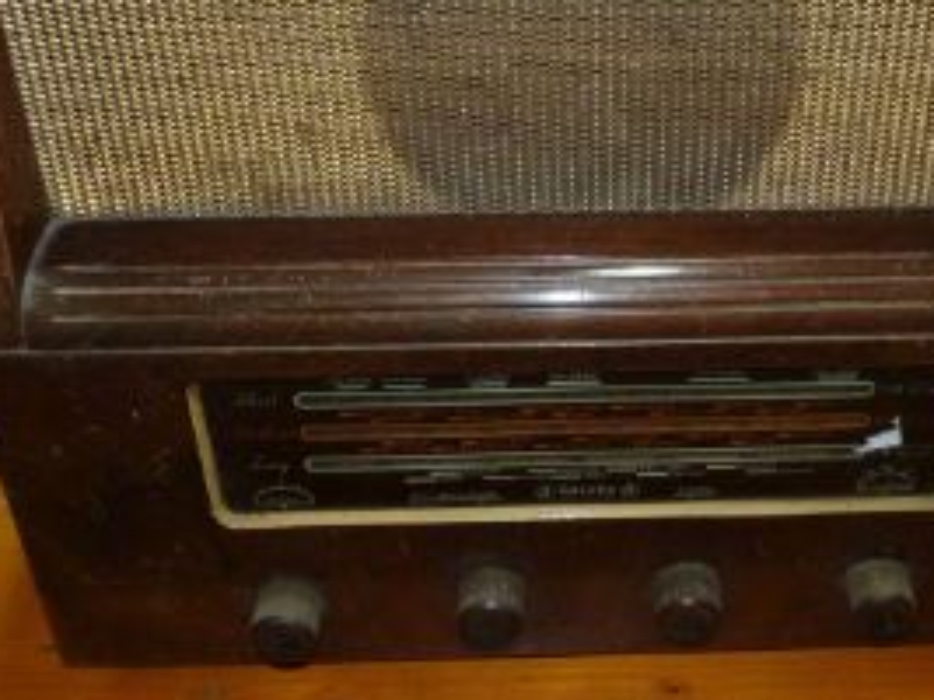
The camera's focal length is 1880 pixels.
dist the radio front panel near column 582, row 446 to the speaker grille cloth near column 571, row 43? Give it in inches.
The 3D distance between the radio front panel near column 582, row 446 and the speaker grille cloth near column 571, row 43 comes to 6.9 inches.
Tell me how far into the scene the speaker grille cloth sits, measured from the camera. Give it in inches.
Judging by eye, the speaker grille cloth is 28.2 inches from the camera.
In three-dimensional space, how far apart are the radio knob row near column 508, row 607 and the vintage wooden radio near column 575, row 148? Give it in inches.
distance from the radio knob row near column 508, row 607 to the vintage wooden radio near column 575, row 148 is roughly 8.0 inches
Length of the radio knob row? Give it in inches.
Physically, the radio knob row is about 11.0 inches in length.
